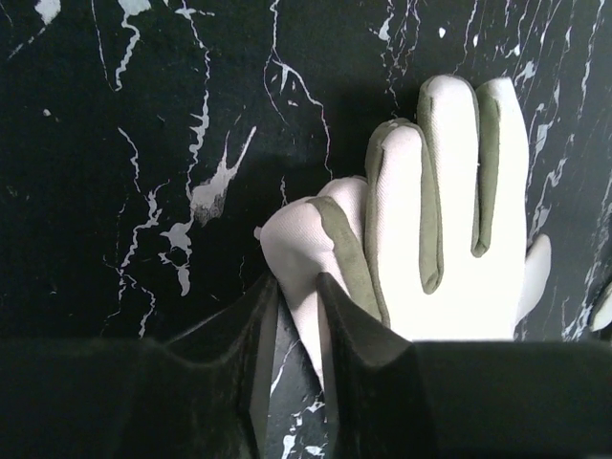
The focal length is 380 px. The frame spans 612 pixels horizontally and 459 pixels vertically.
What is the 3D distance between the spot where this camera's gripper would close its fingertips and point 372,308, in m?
0.04

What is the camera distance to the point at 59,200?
105 mm

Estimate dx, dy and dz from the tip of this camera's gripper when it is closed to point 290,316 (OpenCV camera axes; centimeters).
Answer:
(-0.3, 1.8, 1.4)

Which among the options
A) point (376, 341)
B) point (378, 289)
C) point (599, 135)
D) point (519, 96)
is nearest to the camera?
point (376, 341)

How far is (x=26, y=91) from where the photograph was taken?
9.6 centimetres

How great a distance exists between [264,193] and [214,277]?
3.6 centimetres

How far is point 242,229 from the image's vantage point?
14.0cm

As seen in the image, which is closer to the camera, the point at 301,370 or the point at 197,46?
the point at 197,46

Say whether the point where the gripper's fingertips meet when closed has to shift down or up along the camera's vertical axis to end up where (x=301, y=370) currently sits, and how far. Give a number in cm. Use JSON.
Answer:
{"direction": "down", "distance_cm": 4.6}

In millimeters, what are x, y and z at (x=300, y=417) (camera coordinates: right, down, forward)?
(1, 90, 182)

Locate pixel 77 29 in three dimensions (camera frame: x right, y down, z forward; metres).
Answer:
(-0.059, -0.054, 0.098)

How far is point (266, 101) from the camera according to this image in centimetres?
13.3

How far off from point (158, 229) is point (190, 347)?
0.191 ft

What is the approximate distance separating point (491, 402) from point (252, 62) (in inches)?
4.88

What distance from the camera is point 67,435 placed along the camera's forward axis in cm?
2.9

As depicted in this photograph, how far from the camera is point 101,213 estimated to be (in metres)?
0.11

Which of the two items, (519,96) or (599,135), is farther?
(599,135)

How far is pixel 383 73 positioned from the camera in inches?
6.26

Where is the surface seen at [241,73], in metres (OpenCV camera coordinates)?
(-0.019, -0.054, 0.126)

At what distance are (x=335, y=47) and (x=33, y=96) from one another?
10.1cm

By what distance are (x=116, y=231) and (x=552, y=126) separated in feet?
0.90

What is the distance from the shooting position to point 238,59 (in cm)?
12.4

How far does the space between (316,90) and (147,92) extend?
62mm

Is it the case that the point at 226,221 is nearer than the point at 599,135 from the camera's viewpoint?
Yes

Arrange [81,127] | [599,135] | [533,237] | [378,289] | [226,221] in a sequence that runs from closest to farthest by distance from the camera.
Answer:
[81,127]
[226,221]
[378,289]
[533,237]
[599,135]

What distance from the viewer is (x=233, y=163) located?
13.2cm

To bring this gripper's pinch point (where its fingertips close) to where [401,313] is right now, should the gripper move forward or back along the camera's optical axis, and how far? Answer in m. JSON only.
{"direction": "forward", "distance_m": 0.021}
